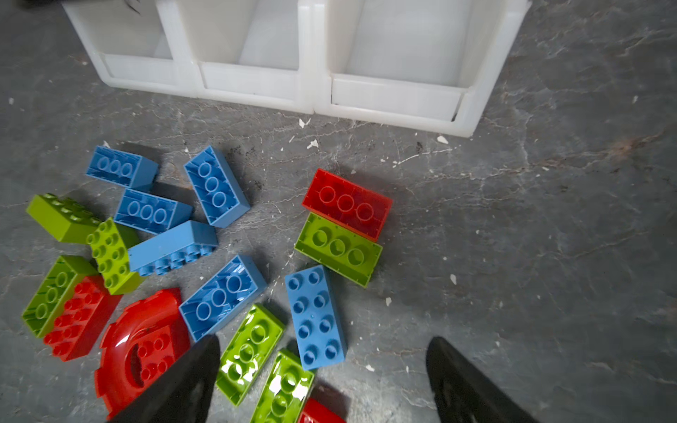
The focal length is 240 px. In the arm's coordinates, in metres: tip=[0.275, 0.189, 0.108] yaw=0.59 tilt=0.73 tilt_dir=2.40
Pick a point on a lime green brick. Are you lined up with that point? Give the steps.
Lime green brick: at (328, 243)
Spot straight below the gripper: (348, 309)
Offset right in the image ≈ -0.013 m
Offset up in the image ≈ 0.049 m
Image right, in the arm's axes = (cos(yaw), sin(yaw)) = (cos(0.59), sin(0.59)) = (0.831, 0.556)
Image up, in the arm's axes = (-sin(yaw), cos(yaw)) = (-0.556, 0.831)
Move = offset right × image right + offset up × image up = -0.013 × (0.831, 0.556) + 0.049 × (-0.556, 0.831) = (-0.038, 0.033) m
New position = tip + move = (0.275, 0.189) + (-0.038, 0.033) = (0.237, 0.222) m
Distance to move = √((-0.038)² + 0.033²) = 0.050 m
Lined up (within 0.02 m)? 0.050 ≥ 0.02, so no
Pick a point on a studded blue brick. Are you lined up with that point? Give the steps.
Studded blue brick: at (226, 295)
Spot straight below the gripper: (348, 309)
Offset right in the image ≈ -0.094 m
Offset up in the image ≈ 0.011 m
Image right, in the arm's axes = (cos(yaw), sin(yaw)) = (cos(0.59), sin(0.59)) = (0.831, 0.556)
Image up, in the arm's axes = (-sin(yaw), cos(yaw)) = (-0.556, 0.831)
Move = offset right × image right + offset up × image up = -0.094 × (0.831, 0.556) + 0.011 × (-0.556, 0.831) = (-0.084, -0.043) m
New position = tip + move = (0.275, 0.189) + (-0.084, -0.043) = (0.191, 0.146) m
Distance to move = √((-0.084)² + (-0.043)²) = 0.094 m
Lined up (within 0.02 m)? 0.094 ≥ 0.02, so no
